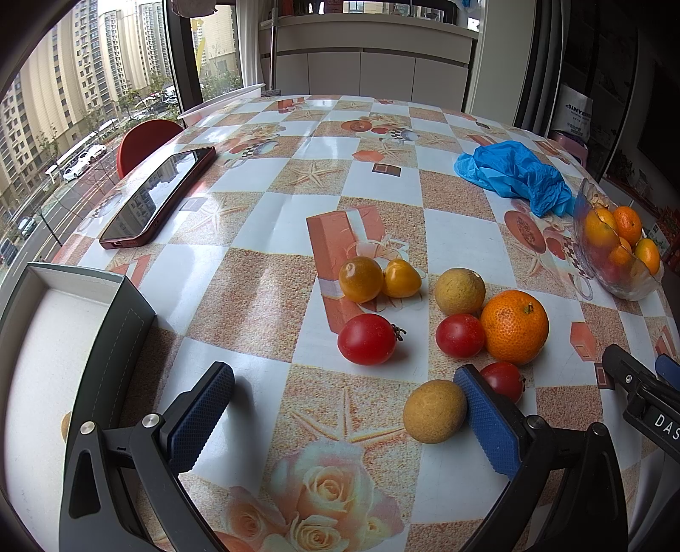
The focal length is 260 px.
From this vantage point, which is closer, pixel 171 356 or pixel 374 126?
pixel 171 356

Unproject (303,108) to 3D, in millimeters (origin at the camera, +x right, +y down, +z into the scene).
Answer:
(-65, -302, 368)

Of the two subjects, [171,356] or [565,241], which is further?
[565,241]

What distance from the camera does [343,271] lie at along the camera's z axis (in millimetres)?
128

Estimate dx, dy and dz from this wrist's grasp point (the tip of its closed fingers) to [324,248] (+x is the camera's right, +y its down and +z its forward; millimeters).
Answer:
(-10, -59, 33)

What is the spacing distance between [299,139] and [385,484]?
328 mm

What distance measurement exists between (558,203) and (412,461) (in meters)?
0.274

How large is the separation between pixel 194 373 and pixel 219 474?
52 mm

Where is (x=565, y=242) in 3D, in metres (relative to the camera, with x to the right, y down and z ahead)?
(0.212, -0.042, 0.179)

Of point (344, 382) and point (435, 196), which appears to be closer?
point (344, 382)

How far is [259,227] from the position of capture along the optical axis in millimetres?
176

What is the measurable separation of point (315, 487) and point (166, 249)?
0.184 m

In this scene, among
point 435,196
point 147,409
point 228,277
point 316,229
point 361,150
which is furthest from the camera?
point 361,150

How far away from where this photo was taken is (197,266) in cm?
15.6

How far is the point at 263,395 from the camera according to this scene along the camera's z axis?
10.9cm

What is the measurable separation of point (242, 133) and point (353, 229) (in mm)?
266

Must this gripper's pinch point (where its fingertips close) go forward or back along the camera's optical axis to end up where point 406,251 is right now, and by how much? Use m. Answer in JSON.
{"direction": "forward", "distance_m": 0.032}

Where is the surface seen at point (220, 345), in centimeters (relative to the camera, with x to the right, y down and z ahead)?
(-6.3, 3.0, 12.3)

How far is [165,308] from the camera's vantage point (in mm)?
135

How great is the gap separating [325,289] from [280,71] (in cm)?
155.7

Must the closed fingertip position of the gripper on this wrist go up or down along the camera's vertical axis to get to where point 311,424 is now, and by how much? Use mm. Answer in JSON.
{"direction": "down", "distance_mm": 25}

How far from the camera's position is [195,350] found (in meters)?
0.121

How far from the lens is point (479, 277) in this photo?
0.123 metres

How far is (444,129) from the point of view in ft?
1.049

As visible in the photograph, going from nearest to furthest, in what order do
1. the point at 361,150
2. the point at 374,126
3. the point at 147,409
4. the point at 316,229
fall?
the point at 147,409 < the point at 316,229 < the point at 361,150 < the point at 374,126

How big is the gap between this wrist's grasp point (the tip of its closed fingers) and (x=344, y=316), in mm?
20

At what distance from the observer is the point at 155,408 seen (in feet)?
0.326
